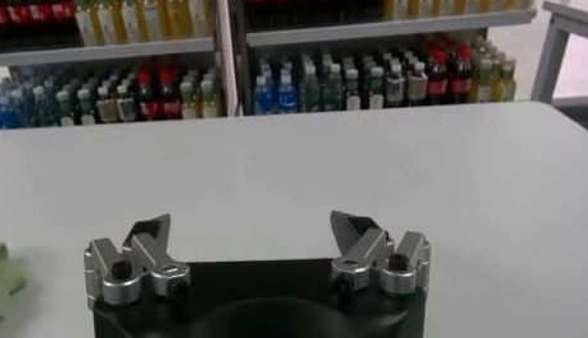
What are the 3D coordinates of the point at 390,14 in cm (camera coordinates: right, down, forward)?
(29.2, -47.1, 130.1)

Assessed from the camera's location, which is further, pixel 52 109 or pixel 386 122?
pixel 52 109

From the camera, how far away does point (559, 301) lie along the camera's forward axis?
11.94 inches

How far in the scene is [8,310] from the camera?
0.988ft

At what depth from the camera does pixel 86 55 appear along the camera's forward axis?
4.173ft

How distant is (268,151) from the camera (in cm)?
49.3

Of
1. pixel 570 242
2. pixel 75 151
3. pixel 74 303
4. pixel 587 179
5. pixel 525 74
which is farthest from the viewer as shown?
pixel 525 74

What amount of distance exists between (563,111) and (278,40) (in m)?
1.666

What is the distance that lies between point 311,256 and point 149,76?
1206mm

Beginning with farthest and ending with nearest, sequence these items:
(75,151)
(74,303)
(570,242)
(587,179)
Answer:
(75,151) → (587,179) → (570,242) → (74,303)

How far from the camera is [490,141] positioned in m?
0.495

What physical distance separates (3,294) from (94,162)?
0.684 feet

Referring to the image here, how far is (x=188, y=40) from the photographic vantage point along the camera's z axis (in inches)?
50.44

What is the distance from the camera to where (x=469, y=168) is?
451mm

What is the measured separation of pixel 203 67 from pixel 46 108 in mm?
562

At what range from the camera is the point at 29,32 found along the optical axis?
1273 millimetres

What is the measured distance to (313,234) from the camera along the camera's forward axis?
1.213ft

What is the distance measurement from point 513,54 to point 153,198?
70.28 inches

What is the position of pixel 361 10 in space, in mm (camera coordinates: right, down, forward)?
(206, -489, 1310)

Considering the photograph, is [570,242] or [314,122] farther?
[314,122]

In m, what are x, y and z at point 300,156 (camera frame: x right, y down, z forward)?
(0.006, -0.014, 0.483)

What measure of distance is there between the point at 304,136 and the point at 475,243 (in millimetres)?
236

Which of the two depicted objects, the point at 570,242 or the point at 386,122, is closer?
the point at 570,242
